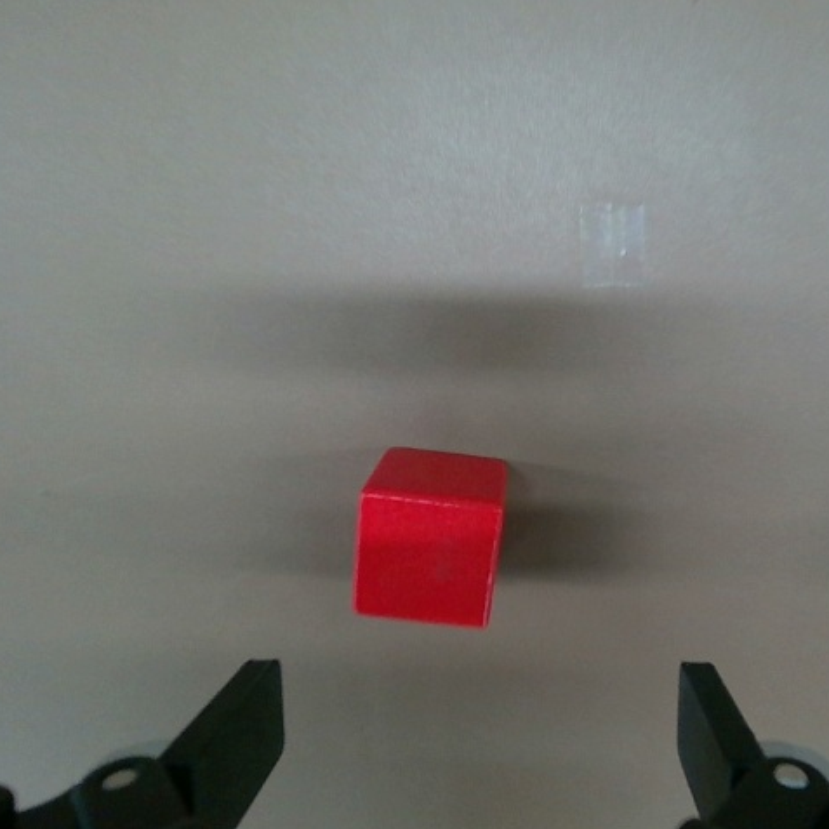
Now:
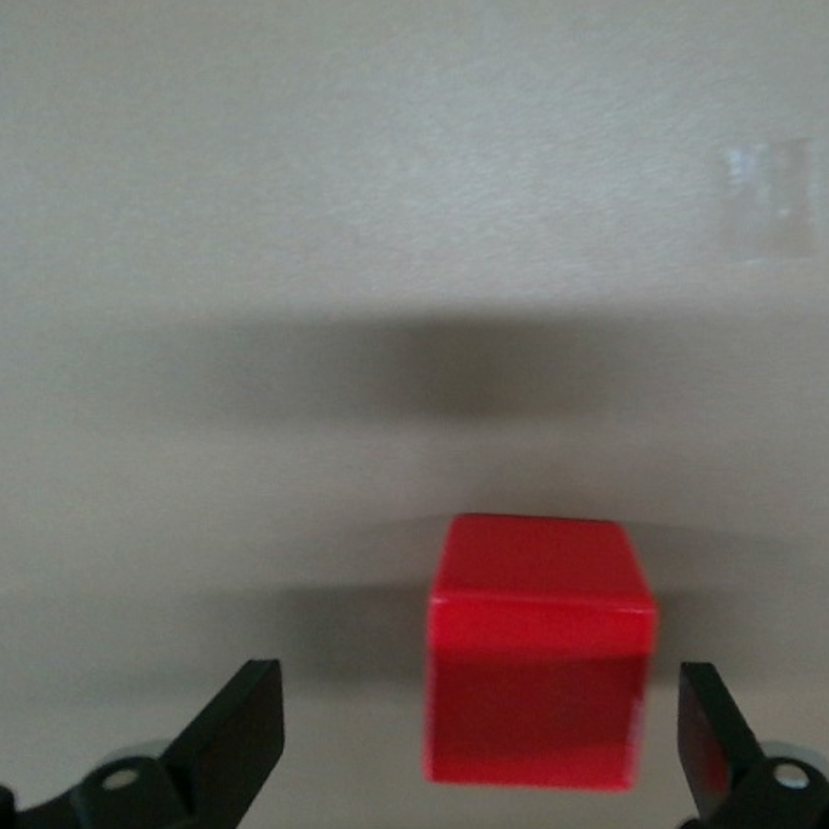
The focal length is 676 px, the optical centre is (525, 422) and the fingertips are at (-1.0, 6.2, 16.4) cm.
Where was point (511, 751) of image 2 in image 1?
[410, 597]
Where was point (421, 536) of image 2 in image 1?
[364, 460]
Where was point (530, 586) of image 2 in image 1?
[428, 491]
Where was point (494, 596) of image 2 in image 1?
[402, 495]
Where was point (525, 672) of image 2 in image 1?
[421, 545]
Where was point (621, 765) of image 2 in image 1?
[480, 611]
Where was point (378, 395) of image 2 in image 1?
[333, 354]
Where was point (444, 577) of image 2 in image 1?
[372, 481]
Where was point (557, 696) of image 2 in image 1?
[441, 562]
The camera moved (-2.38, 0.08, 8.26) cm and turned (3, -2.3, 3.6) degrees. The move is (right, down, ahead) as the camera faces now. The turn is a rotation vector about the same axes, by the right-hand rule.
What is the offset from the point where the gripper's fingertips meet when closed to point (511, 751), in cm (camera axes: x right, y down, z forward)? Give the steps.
Same point in image 1: (410, 597)
Lens distortion: small
Without the rotation = (410, 597) rotated by (-3, 2.3, -3.6) degrees = (449, 640)
Shift in y = 640 - 751 = -111 px
Pixels from centre = 640 - 422 = 218 px
Depth = (focal length * move down - pixels from centre * move ahead) / shift = (676 * 0.08 - 218 * 8.26) / (-111) = (54.08 - 1800.68) / (-111) = -1746.6 / (-111) = 15.7 cm
Right of the camera = (x - centre x) * depth / focal length = (511 - 525) * 15.7 / 676 = -0.3 cm
Down from the camera = (y - centre y) * depth / focal length = (751 - 422) * 15.7 / 676 = 7.6 cm
Offset = (right, down, depth) - fingertips = (-0.3, 7.6, 15.7) - (-1.0, 6.2, 16.4) = (0.7, 1.4, -0.7) cm
Would the fingertips close on that exact spot? maybe
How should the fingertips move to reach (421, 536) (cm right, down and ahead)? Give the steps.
Same point in image 1: (364, 460)
Lens distortion: small
Without the rotation = (364, 460) rotated by (-3, 2.3, -3.6) degrees = (396, 504)
Shift in y = 504 - 536 = -32 px
Pixels from centre = 504 - 422 = 82 px
Depth = (focal length * move down - pixels from centre * move ahead) / shift = (676 * 0.08 - 82 * 8.26) / (-32) = (54.08 - 677.32) / (-32) = -623.24 / (-32) = 19.5 cm
Right of the camera = (x - centre x) * depth / focal length = (421 - 525) * 19.5 / 676 = -3.0 cm
Down from the camera = (y - centre y) * depth / focal length = (536 - 422) * 19.5 / 676 = 3.3 cm
Offset = (right, down, depth) - fingertips = (-3.0, 3.3, 19.5) - (-1.0, 6.2, 16.4) = (-2.0, -2.9, 3.1) cm
Would the fingertips close on that exact spot? no
